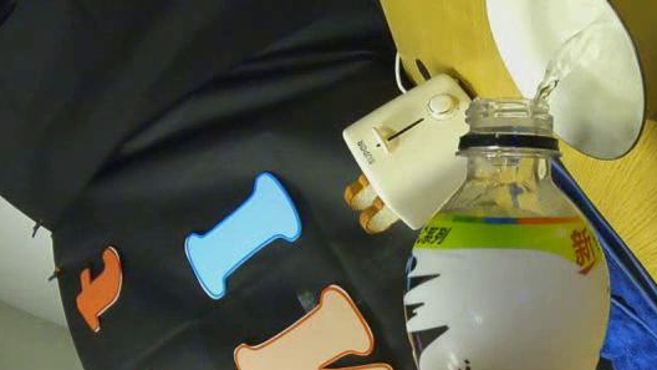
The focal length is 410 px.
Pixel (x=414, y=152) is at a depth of 476 mm.
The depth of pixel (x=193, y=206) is 931 mm.
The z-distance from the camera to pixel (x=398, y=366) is 622 mm.
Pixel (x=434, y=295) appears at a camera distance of 91 mm.
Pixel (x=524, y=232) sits 85 mm from the camera.
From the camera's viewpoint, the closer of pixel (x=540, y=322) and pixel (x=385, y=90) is pixel (x=540, y=322).
